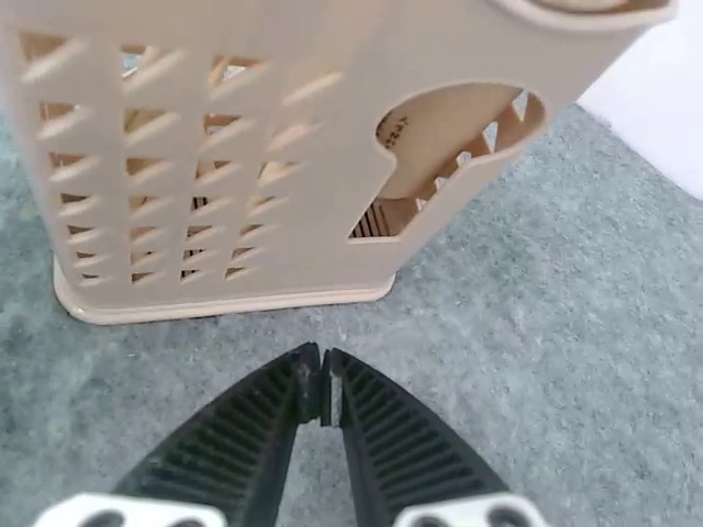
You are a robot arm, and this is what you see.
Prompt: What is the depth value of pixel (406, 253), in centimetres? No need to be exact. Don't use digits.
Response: Nineteen centimetres

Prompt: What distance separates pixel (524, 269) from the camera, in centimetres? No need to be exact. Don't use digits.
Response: Twenty-seven centimetres

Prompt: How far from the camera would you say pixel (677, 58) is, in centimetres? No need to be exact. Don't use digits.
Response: Thirty-four centimetres

